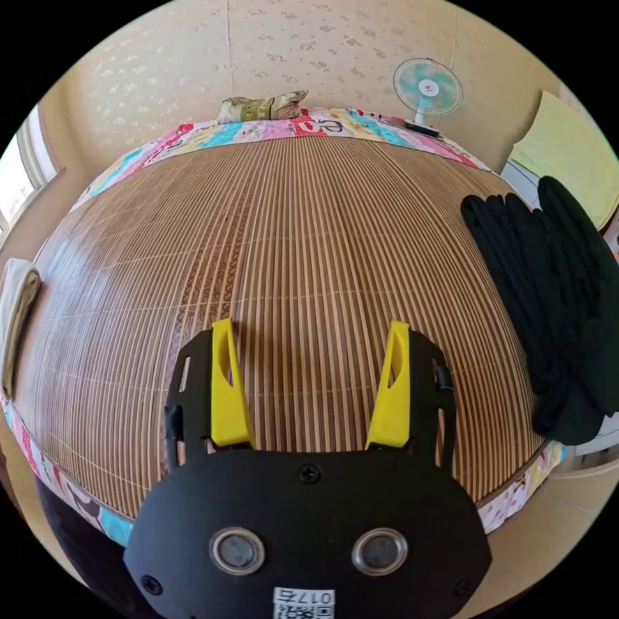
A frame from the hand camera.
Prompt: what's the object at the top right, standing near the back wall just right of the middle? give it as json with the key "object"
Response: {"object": "electric fan"}

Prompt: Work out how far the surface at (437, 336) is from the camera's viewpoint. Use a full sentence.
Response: The surface at (437, 336) has a depth from the camera of 14.8 cm.

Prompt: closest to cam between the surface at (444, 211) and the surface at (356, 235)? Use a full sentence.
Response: Measured from the camera, the closer of the surface at (444, 211) and the surface at (356, 235) is the surface at (356, 235).

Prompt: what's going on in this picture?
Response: a black gripper with yellow fingertips is held over a bed covered with a brown striped mat, with some dark clothing on the right and a fan at the back.

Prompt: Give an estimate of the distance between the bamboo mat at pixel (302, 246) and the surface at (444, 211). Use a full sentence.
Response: A straight line from the bamboo mat at pixel (302, 246) to the surface at (444, 211) would be 25.5 cm long.

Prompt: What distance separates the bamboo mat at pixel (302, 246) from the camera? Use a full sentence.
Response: The bamboo mat at pixel (302, 246) lies at roughly 19.6 cm from the camera.

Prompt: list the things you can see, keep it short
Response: there's a striped mat on a bed, a patterned pillow, a fan, black clothing, a yellow cloth, a folded beige cloth, a window and a black and yellow gripper.

